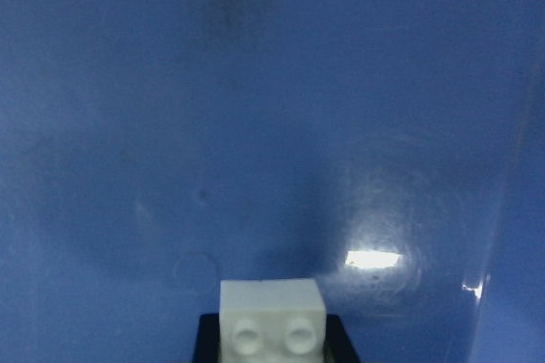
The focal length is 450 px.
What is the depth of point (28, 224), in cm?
16.1
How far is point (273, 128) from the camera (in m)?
0.155
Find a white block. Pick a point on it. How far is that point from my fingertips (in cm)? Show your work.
Where the fingertips would meet: at (273, 338), depth: about 16.0 cm
White block: at (271, 320), depth: about 13.5 cm
Ahead = object depth - fingertip depth = 13.5 - 16.0 = -2.5 cm
Right of the fingertips: about -0.3 cm
Down from the fingertips: about -1.4 cm
Distance = sqrt(ahead^2 + right^2 + down^2) = sqrt((-2.5)^2 + (-0.3)^2 + (-1.4)^2) = 2.9 cm
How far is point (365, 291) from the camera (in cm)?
16.9
